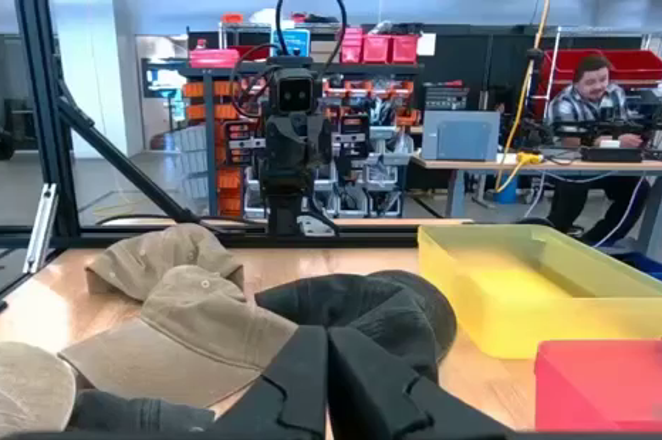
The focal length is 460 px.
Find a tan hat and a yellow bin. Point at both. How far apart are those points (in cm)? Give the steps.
Tan hat: pixel (189, 352), depth ~ 39.7 cm
Yellow bin: pixel (600, 305), depth ~ 41.9 cm
Offset across the image ~ 37.3 cm
Depth offset = 41.9 - 39.7 = 2.2 cm
Straight-line distance = sqrt(offset across the image**2 + depth offset**2) = sqrt(37.3**2 + 2.2**2) = 37.4 cm
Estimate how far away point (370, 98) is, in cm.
245.5
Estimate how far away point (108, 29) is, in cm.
430.3
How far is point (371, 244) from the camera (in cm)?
76.8
